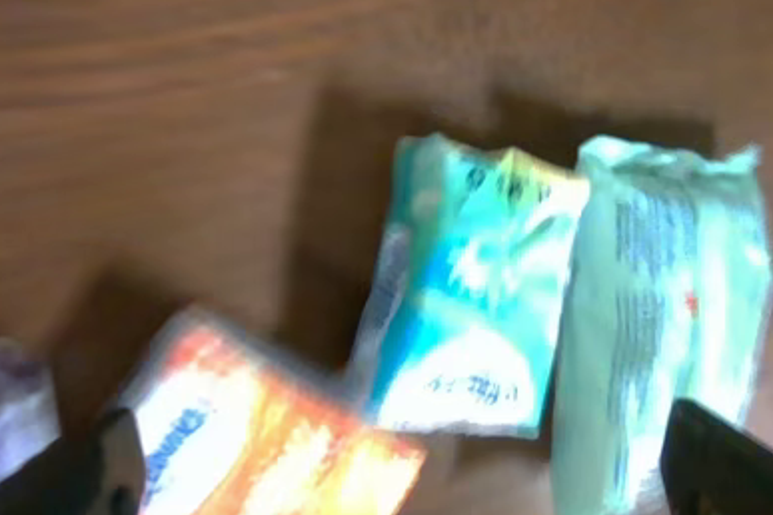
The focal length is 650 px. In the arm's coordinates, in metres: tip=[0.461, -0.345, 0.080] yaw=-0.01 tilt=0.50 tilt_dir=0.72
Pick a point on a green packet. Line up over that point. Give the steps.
Green packet: pixel (674, 268)
Spot straight below the gripper: (283, 296)
Error right in the picture ≈ 0.098 m
Error up in the picture ≈ 0.008 m
Picture right, in the arm's axes = (cos(yaw), sin(yaw)) = (cos(-0.01), sin(-0.01)) = (1.000, -0.010)
Picture up, in the arm's axes = (-sin(yaw), cos(yaw)) = (0.010, 1.000)
Move = error right × picture right + error up × picture up = 0.098 × (1.000, -0.010) + 0.008 × (0.010, 1.000) = (0.098, 0.007) m
New position = tip + move = (0.461, -0.345) + (0.098, 0.007) = (0.559, -0.338) m
Length of the move = √(0.098² + 0.007²) = 0.098 m
Lined up to begin with (within 0.02 m)? 0.098 ≥ 0.02, so no
